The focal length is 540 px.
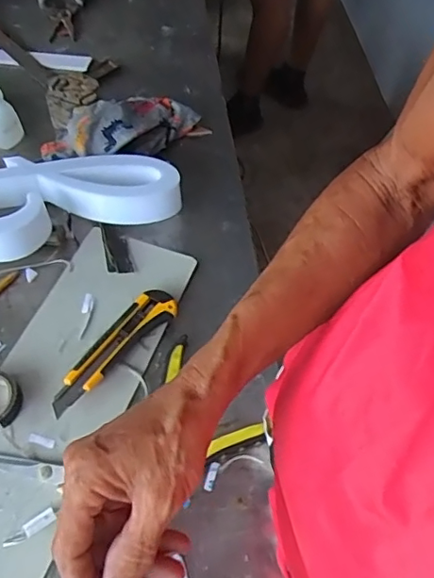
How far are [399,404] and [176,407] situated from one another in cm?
12.9

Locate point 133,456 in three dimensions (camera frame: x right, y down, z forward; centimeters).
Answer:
(-4.7, 9.5, 31.8)

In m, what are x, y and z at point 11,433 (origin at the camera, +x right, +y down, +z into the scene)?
(-0.192, 0.134, 0.528)

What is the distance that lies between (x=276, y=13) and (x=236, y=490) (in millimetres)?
1471

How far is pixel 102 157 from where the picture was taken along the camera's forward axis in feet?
2.166

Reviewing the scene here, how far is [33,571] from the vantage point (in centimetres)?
47.5

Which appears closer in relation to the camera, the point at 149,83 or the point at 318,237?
the point at 318,237

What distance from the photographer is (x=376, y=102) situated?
191.6cm

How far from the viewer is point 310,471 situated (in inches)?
12.82

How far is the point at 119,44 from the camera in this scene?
2.740ft

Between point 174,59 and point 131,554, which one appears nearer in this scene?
point 131,554

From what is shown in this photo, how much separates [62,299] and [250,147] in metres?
1.273

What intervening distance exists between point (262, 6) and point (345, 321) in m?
1.451

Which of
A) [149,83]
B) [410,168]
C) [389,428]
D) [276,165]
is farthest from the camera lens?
[276,165]

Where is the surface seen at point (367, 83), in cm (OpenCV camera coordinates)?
(54.3, -74.2, 188.3)

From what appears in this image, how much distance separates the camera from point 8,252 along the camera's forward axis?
58.7 centimetres

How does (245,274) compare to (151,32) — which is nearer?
(245,274)

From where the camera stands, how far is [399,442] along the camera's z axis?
281mm

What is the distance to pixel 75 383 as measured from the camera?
1.772ft

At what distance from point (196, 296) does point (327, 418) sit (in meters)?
0.313

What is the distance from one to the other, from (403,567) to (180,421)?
0.138 metres

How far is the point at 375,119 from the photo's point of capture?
192.4 centimetres

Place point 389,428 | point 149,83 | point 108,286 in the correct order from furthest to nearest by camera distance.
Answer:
point 149,83
point 108,286
point 389,428
